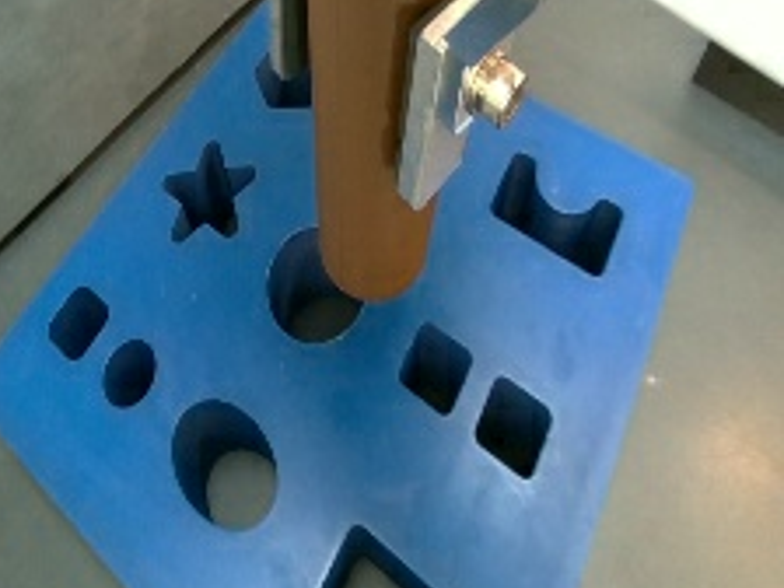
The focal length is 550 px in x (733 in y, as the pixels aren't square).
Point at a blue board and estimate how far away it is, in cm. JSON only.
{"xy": [463, 435], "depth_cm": 20.3}
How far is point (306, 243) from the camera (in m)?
0.26
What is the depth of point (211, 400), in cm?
22.0
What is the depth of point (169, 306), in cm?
23.9
